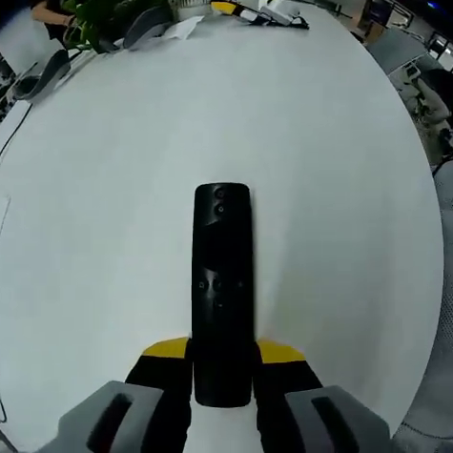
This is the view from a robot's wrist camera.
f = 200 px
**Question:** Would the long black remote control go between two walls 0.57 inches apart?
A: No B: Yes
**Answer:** A: No

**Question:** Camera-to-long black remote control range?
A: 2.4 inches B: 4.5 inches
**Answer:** B: 4.5 inches

